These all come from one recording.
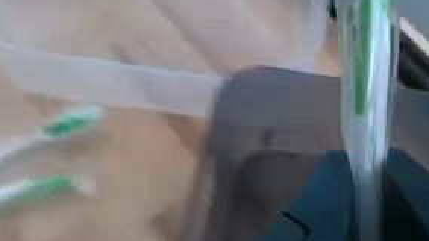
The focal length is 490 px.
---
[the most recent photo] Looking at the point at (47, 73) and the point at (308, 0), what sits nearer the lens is the point at (47, 73).
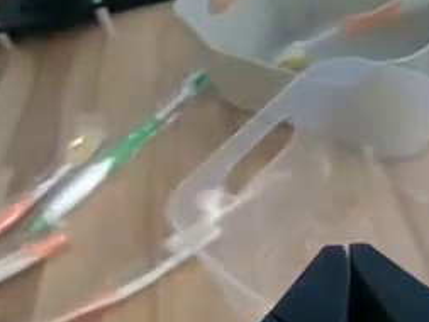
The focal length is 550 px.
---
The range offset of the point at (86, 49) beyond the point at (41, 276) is 209 mm.
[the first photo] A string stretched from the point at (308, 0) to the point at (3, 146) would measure 213 mm.
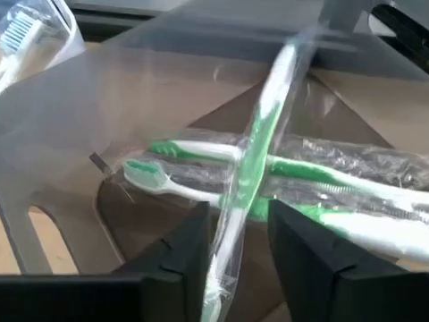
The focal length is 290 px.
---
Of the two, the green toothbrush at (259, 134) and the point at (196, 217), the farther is the green toothbrush at (259, 134).
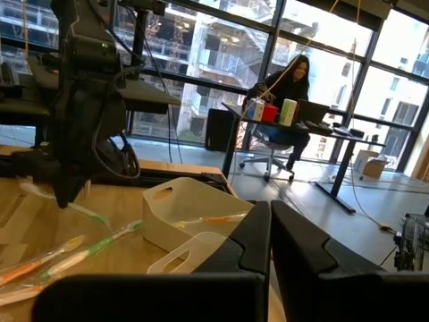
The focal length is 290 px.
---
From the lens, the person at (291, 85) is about 2643 mm away.
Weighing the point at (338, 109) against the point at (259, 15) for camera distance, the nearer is the point at (259, 15).
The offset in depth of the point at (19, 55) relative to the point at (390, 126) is -1125 mm.
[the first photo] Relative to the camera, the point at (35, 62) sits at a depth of 285 mm.
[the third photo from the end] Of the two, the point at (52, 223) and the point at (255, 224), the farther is the point at (52, 223).
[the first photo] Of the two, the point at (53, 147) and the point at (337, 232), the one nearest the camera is the point at (337, 232).
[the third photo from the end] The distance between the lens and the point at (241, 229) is 299 mm.
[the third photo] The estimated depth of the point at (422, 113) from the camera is 187 mm.
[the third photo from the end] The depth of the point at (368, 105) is 311 mm.
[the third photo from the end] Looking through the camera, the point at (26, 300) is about 344 mm away.
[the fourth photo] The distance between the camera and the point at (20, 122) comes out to 894 mm.
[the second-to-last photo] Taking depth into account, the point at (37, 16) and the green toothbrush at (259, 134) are 178 mm apart.
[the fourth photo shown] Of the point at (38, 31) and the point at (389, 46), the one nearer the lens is the point at (38, 31).
